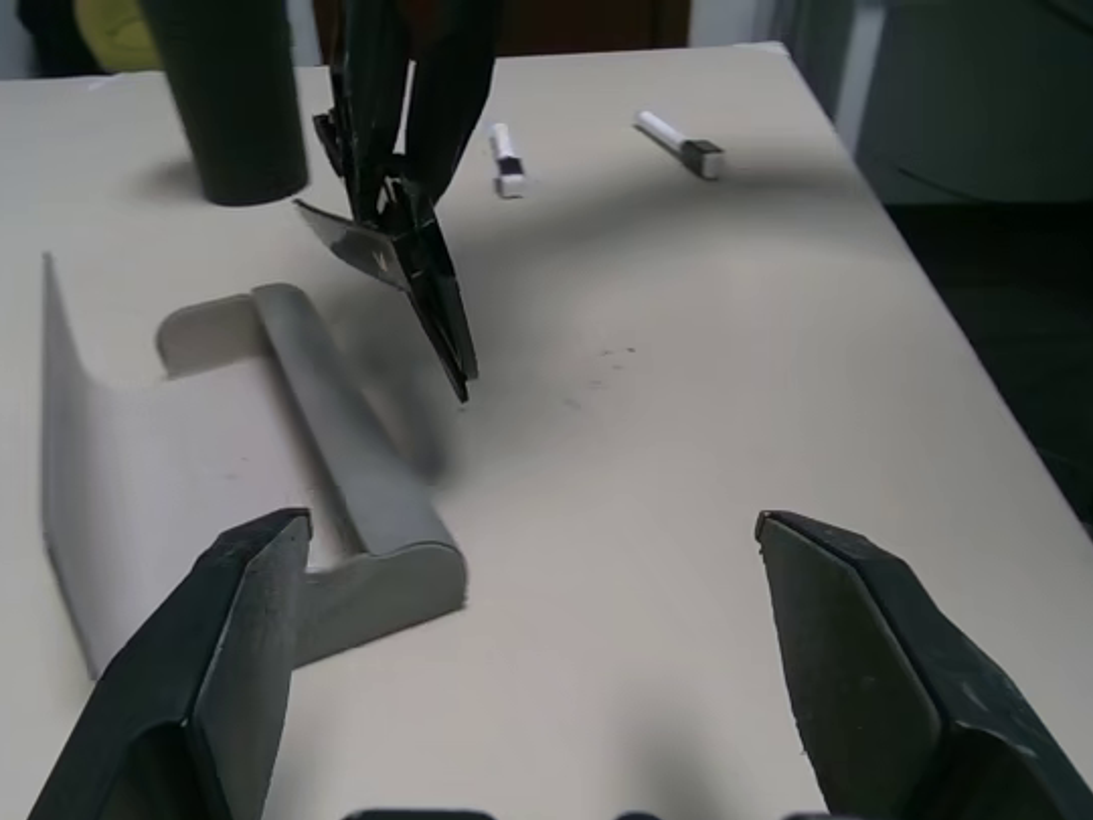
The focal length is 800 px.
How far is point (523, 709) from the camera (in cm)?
17.5
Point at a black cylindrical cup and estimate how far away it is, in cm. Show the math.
Location: (235, 104)
Endpoints: (176, 105), (297, 90)
Size in pixels = √((297 - 176)² + (105 - 90)²) = 122 px
Actual size ≈ 6.3 cm
Depth = focal length · actual size / size in pixels = 800 · 6.3 / 122 = 41.3 cm
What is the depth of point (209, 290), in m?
0.357
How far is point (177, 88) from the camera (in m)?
0.408
